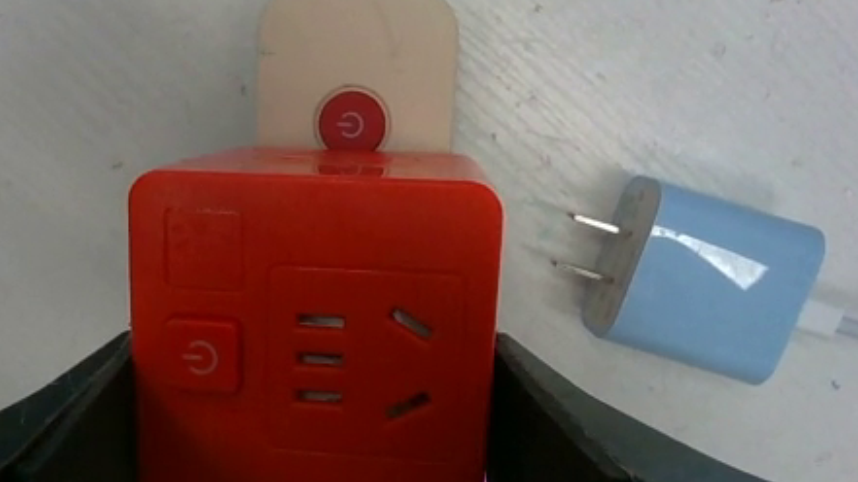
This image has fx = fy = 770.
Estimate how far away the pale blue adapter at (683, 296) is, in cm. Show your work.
Physical size ≈ 4.0 cm
Edge pixels: (665, 357), (713, 197)
Size in pixels = √((713 − 665)² + (357 − 197)²) = 167 px
Distance from the camera = focal length × physical size / size in pixels = 770 × 4.0 / 167 = 18.4 cm
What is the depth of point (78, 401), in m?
0.105
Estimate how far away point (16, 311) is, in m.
0.218
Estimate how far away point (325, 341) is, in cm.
12.4
